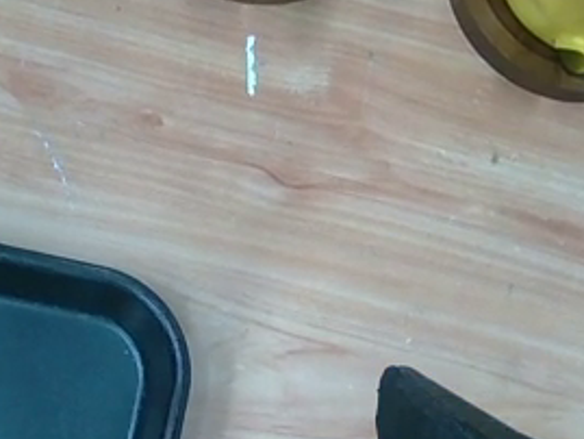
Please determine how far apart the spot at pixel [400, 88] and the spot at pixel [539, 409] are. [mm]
Roughly 140 mm

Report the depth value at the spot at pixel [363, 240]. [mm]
Roughly 344 mm

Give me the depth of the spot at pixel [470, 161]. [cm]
Roughly 36.2 cm

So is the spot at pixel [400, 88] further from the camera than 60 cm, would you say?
No

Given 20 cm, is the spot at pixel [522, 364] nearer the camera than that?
No

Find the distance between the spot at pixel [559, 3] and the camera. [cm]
Roughly 34.3 cm

